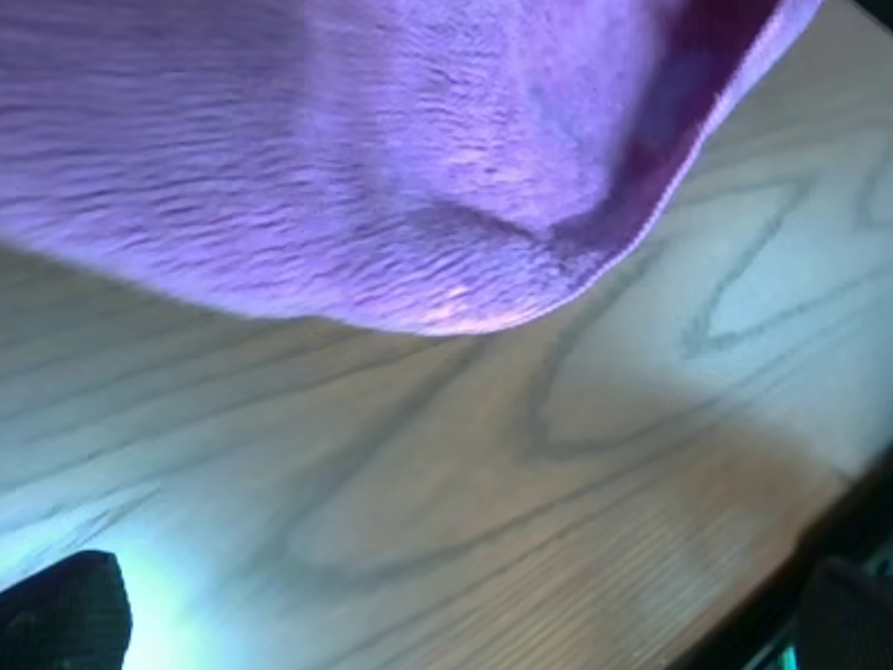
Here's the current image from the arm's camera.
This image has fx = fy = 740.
On which side, left or right, of the fingers is the purple cloth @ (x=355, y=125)?
=> Left
How far above or below the gripper's pointing line is the purple cloth in the wrist camera image?
=> 3.8 cm up
